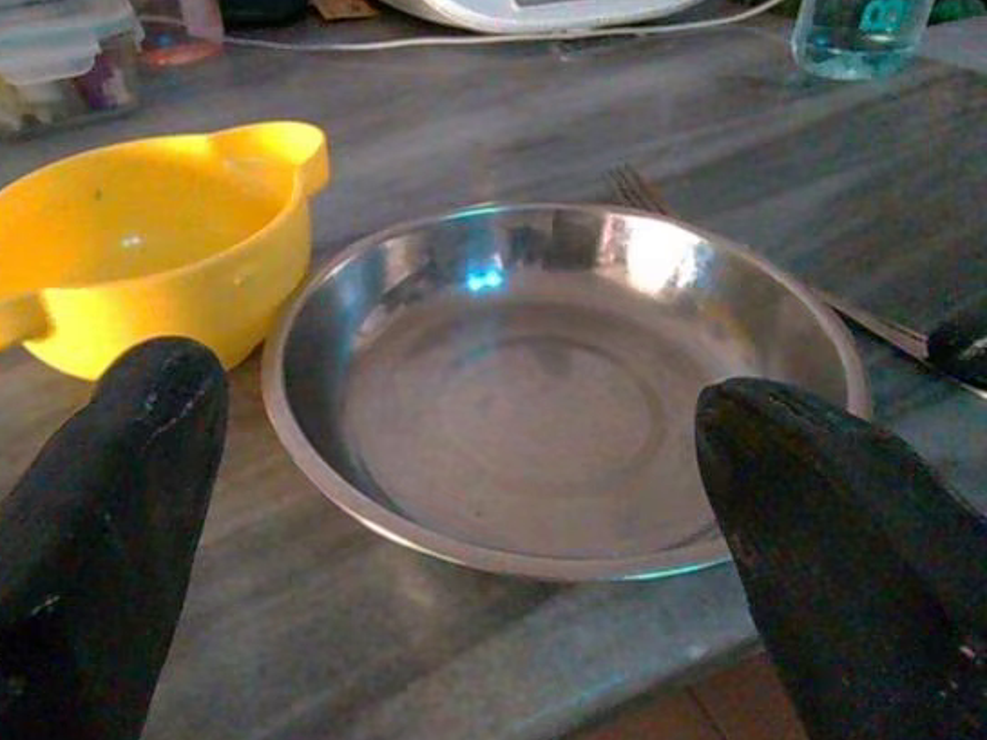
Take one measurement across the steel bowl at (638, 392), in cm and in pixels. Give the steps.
True size: about 15.2 cm
Edges: (265, 392), (868, 392)
Size in the image = 868 - 265 = 603 px
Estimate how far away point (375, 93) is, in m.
0.460
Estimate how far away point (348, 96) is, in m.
0.457
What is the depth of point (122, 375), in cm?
8.4
